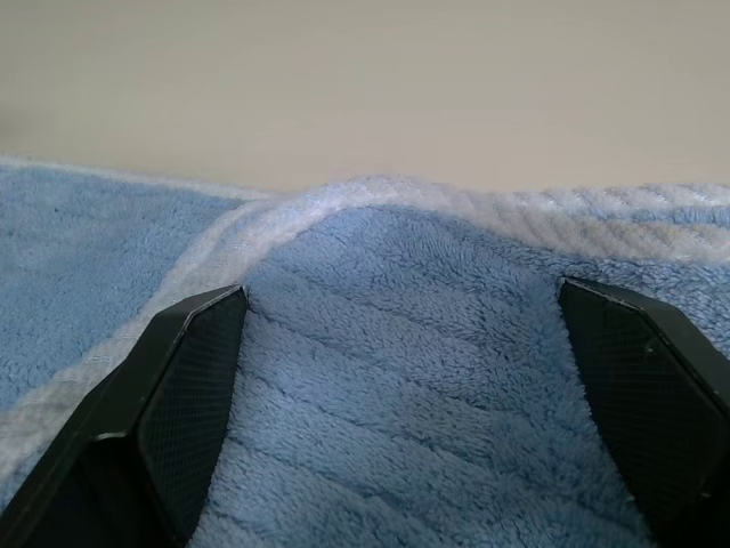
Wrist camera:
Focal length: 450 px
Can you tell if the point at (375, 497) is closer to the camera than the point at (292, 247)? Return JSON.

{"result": true}

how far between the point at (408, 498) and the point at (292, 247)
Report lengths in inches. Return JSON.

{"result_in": 2.3}

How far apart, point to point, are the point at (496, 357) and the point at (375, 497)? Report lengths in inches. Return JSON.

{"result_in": 1.4}

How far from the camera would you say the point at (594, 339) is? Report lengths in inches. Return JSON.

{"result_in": 3.2}

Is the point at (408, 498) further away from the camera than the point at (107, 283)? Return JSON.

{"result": false}

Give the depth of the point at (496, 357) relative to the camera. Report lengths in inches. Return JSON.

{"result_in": 3.5}

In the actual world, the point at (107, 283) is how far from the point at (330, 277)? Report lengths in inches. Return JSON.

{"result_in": 2.3}

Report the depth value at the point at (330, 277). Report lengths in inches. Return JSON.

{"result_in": 4.0}

